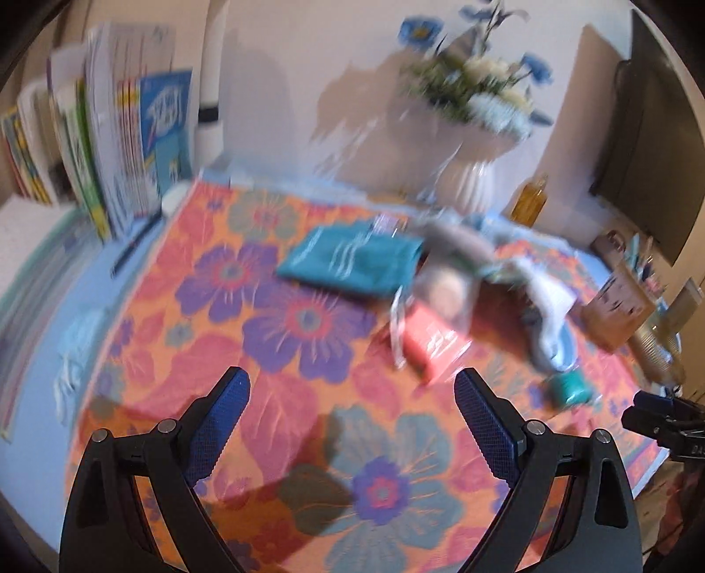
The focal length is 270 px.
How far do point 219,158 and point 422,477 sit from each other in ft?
1.462

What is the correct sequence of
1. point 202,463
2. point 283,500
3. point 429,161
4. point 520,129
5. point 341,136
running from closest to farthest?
1. point 202,463
2. point 283,500
3. point 520,129
4. point 341,136
5. point 429,161

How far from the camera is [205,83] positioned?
0.244 metres

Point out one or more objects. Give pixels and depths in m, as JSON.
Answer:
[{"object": "teal cloth", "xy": [353, 260], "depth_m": 0.248}]

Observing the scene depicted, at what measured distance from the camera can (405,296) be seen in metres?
0.222

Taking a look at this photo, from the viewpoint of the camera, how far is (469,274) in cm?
24.9

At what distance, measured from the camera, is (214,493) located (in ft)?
0.385

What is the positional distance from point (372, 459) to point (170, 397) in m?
0.147

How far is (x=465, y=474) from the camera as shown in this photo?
151 millimetres

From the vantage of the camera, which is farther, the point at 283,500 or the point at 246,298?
the point at 246,298

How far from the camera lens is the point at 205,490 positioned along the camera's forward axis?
0.117 m

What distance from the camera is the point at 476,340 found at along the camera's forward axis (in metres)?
0.241

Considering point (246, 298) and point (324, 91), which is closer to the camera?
point (246, 298)

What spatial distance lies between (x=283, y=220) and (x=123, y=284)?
0.208 metres

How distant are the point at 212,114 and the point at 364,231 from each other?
0.916ft

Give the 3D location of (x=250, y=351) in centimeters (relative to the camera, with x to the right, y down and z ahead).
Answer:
(-7.6, 4.3, 19.4)

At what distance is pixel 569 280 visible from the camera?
0.368 metres

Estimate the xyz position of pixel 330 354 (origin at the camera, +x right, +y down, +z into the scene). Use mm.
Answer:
(-15, 46, 207)
